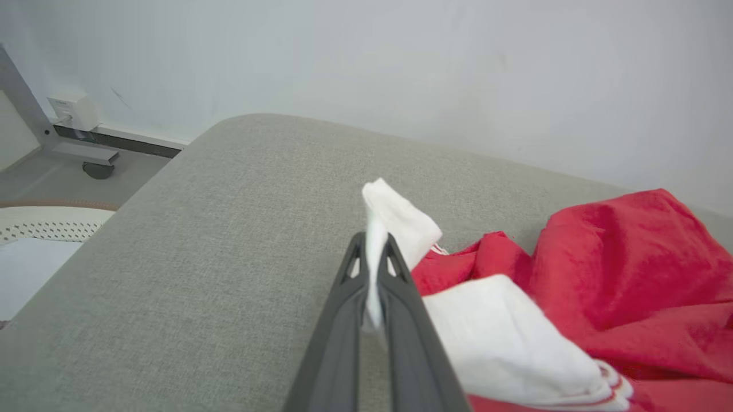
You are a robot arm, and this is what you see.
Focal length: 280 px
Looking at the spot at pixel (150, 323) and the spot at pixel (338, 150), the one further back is the spot at pixel (338, 150).
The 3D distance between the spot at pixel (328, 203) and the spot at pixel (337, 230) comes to 3.5 cm.
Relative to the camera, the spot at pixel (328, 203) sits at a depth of 27.5 cm.
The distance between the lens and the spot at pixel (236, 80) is 64.4 cm.
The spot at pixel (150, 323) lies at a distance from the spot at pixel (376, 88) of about 56.0 cm.
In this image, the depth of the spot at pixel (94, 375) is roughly 15.8 cm.
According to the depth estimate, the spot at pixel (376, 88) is 61.2 cm from the camera.
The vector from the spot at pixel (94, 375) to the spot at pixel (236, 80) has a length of 62.8 cm.
